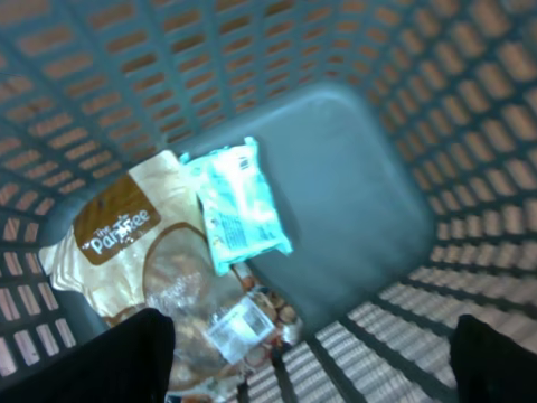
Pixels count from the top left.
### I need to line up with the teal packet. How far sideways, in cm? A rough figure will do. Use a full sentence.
The TCP must translate sideways to align with the teal packet, by 6 centimeters left.

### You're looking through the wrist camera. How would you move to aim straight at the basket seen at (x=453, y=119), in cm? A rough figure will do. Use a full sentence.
In the plane perpendicular to the gripper's axis, the tool must move to align with the basket by 12 centimeters right and 0 centimeters up.

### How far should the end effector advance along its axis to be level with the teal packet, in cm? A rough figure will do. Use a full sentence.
Moving straight along its axis, the tool tip reaches the level of the teal packet after 23 centimeters.

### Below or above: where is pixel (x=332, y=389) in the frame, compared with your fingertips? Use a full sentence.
Pixel (x=332, y=389) appears below the fingertips in the frame.

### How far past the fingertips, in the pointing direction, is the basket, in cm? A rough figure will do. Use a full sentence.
The forward distance from the fingertips along the tool axis to the basket is 23 centimeters.

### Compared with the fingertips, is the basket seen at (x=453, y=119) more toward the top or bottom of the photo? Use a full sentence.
The basket seen at (x=453, y=119) is closer to the top edge than the fingertips.

